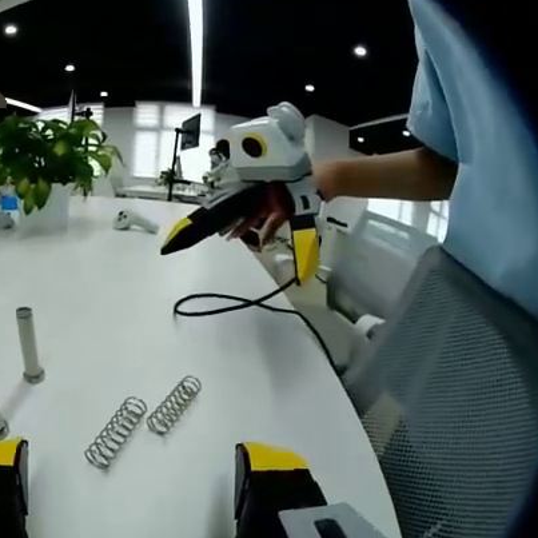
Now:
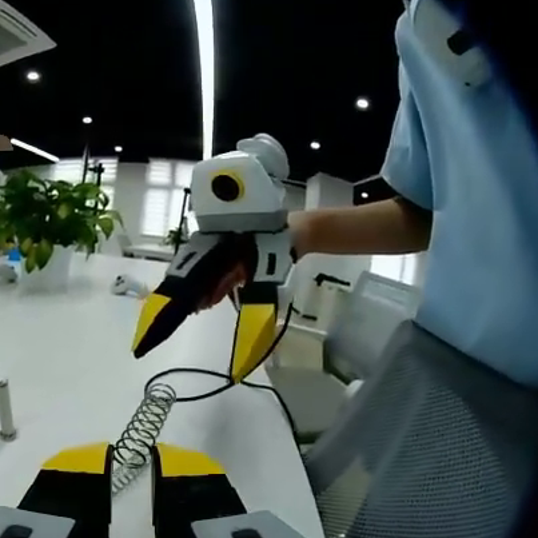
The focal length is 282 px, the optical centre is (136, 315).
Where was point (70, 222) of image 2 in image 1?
[67, 159]
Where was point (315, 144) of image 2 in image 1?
[310, 87]
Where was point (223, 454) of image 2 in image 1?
[264, 377]
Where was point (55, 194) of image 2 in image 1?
[49, 133]
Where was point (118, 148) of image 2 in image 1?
[103, 94]
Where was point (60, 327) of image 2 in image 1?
[68, 263]
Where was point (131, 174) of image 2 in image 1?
[118, 118]
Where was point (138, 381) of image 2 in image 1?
[161, 308]
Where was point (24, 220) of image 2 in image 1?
[20, 161]
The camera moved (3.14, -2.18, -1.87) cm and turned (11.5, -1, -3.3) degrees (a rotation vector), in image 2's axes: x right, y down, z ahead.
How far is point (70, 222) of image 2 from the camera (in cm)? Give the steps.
Match in image 1: (67, 159)
Lens distortion: too large to triangulate
Depth by eye ≈ 66.0 cm
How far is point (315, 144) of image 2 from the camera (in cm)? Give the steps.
Match in image 1: (310, 87)
Lens distortion: too large to triangulate
Depth by eye ≈ 300.1 cm
